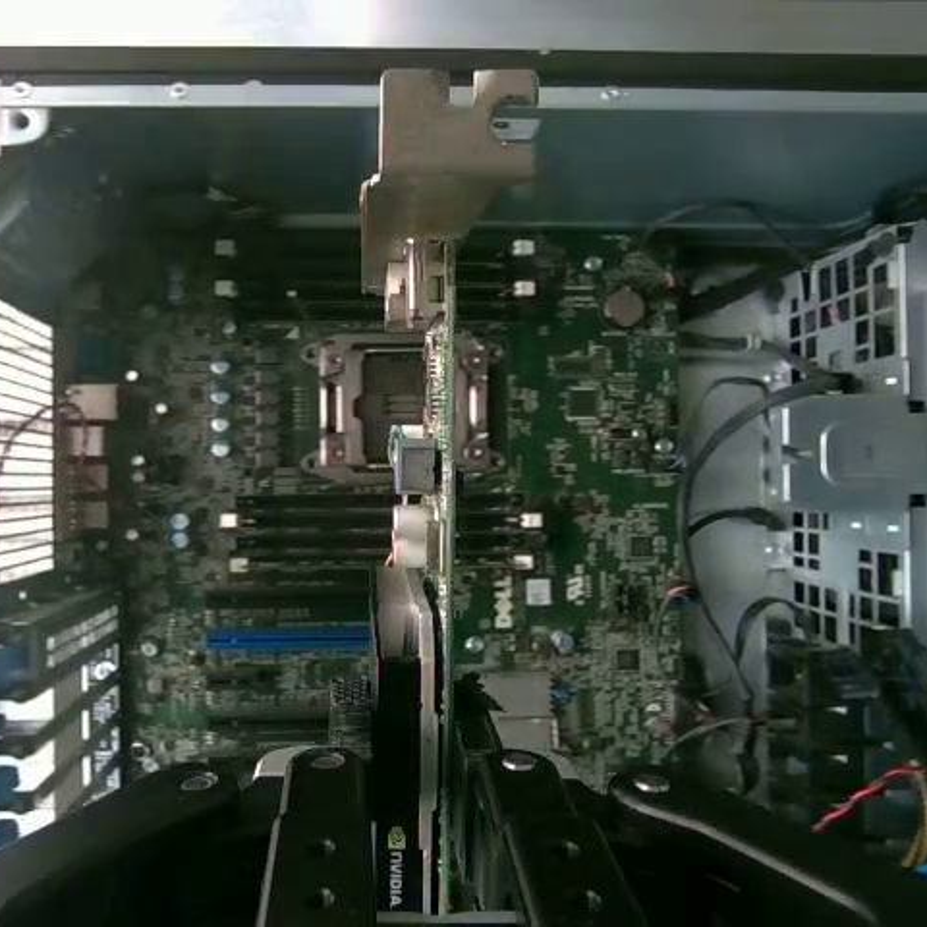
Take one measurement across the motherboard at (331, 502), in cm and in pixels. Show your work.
True size ≈ 28.6 cm
Endpoints: (108, 499), (672, 509)
Size in the image = √((672 - 108)² + (509 - 499)²) = 564 px
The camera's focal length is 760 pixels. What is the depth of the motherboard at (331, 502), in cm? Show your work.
Depth = focal length · true size / size in the image = 760 · 28.6 / 564 = 38.5 cm
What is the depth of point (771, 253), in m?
0.402
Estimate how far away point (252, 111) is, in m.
0.248
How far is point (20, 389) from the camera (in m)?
0.313
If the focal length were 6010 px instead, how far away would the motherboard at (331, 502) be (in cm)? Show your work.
Depth = focal length · true size / size in the image = 6010 · 28.6 / 564 = 304.8 cm
